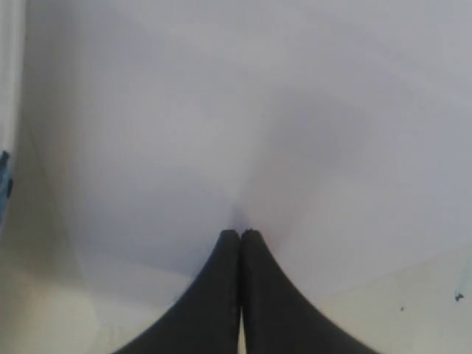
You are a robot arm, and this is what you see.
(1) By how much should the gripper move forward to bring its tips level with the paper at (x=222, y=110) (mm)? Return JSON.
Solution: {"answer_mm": 19}
